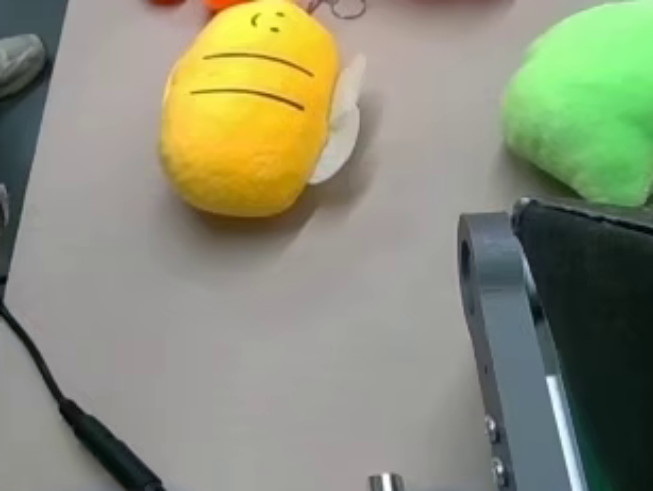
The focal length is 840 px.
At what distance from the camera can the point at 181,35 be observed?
0.401 m

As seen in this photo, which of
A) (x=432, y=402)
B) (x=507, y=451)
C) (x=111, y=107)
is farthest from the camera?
(x=111, y=107)

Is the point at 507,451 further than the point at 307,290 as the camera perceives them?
No

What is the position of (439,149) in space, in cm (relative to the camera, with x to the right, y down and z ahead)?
(4.6, -4.0, 35.6)

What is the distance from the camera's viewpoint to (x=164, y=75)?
1.270 ft

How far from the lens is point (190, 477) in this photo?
28.8 centimetres

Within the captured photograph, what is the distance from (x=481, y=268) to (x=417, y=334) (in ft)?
0.228

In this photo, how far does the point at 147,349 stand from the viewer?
31.2 cm

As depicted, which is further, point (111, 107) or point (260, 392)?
point (111, 107)

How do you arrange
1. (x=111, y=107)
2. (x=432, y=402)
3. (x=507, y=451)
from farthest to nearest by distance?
(x=111, y=107) > (x=432, y=402) > (x=507, y=451)

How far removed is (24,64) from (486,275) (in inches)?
52.76

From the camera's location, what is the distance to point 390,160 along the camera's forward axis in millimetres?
355

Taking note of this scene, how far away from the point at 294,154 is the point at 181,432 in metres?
0.110

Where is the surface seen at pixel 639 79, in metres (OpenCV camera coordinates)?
(0.109, -0.059, 0.309)

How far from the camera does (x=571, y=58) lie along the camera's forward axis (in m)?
0.323

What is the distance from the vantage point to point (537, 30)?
0.391 m

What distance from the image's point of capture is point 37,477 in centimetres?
28.7

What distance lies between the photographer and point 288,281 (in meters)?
0.327

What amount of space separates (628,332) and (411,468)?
0.696ft

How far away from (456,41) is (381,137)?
0.066 meters

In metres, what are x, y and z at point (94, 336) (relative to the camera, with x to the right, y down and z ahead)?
(-0.088, 0.035, 0.316)

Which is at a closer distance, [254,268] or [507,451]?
[507,451]

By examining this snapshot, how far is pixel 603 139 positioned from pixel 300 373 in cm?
13.3
